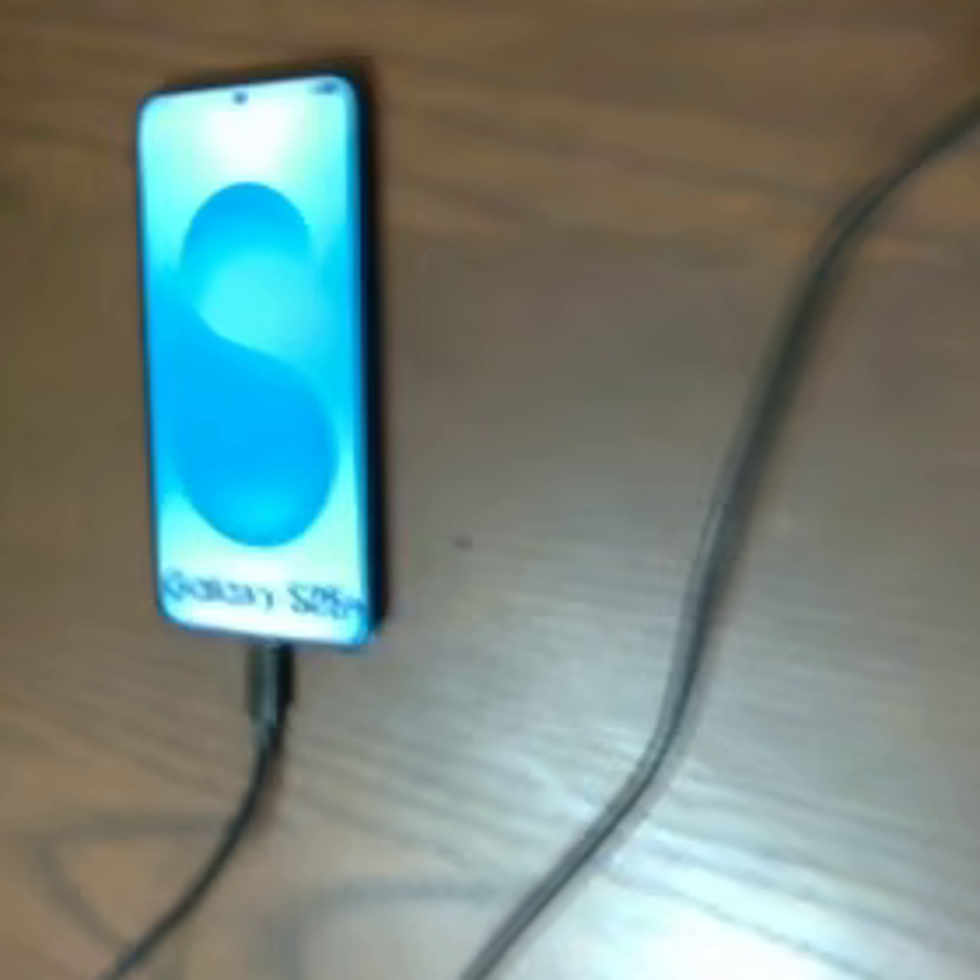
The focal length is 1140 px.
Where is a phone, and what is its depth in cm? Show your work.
Location: (257, 264)
Opposite edges: (251, 77), (271, 640)
Size in pixels = √((271 − 251)² + (640 − 77)²) = 563 px
Real size ≈ 15.8 cm
Distance from the camera = focal length × real size / size in pixels = 1140 × 15.8 / 563 = 32.0 cm
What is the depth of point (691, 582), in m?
0.288
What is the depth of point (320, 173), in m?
0.304
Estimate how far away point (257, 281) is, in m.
0.317
